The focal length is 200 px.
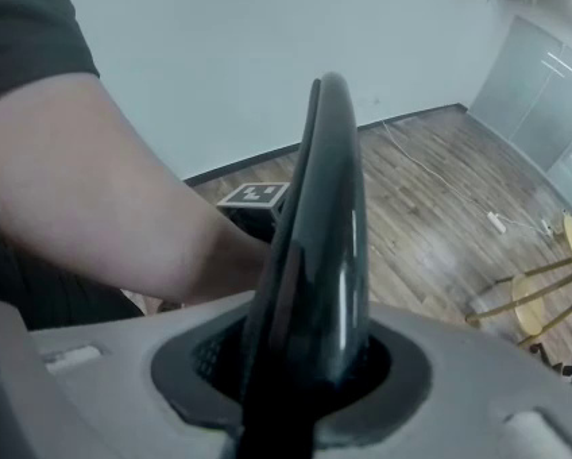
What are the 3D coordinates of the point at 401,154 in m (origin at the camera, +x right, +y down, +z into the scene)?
(1.048, -0.647, 1.590)

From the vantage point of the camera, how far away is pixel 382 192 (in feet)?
4.360

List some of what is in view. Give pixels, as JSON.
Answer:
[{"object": "forearm", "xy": [89, 205]}]

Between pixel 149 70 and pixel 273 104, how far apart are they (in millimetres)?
672

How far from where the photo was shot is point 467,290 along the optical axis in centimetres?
100.6

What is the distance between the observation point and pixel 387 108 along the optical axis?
164.0 centimetres

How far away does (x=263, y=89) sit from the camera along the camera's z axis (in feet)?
3.008

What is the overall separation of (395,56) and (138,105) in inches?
71.32

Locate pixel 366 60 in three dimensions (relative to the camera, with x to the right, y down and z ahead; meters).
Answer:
(0.562, -1.157, 1.045)

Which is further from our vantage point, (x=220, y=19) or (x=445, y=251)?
(x=445, y=251)

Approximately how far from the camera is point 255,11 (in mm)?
560

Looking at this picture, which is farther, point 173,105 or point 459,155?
point 459,155

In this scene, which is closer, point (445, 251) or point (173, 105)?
point (173, 105)

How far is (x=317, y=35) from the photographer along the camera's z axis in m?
0.771

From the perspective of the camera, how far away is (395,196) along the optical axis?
1323 millimetres

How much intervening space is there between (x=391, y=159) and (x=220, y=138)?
137.6 centimetres

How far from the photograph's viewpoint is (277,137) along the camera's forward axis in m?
1.245

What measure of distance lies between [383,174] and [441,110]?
2.488 metres
